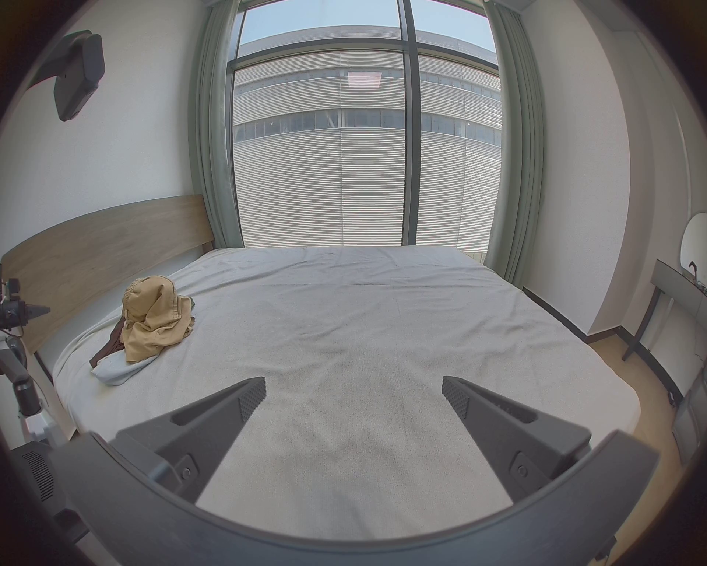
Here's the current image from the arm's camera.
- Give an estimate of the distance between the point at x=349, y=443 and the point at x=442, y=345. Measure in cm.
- 31.3 cm
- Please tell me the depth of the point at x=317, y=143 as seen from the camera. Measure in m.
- 1.242 m
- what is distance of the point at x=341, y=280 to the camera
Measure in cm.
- 81.3 cm
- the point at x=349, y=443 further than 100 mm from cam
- Yes
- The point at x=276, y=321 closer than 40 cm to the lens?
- No
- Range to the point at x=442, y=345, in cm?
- 43.8 cm
